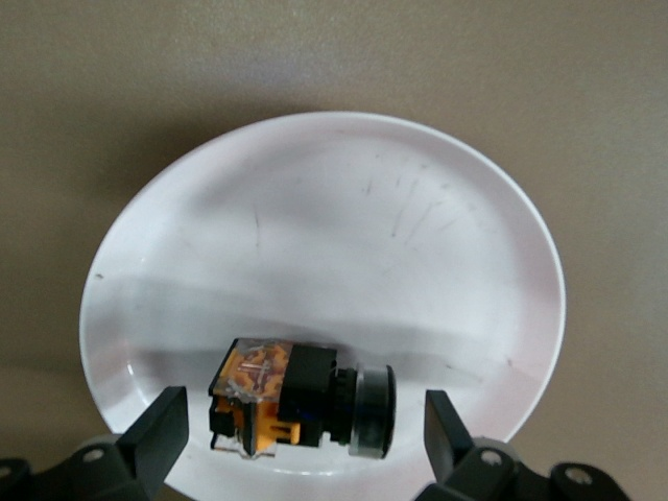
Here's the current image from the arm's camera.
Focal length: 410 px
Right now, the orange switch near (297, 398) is 0.021 m from the gripper tips.
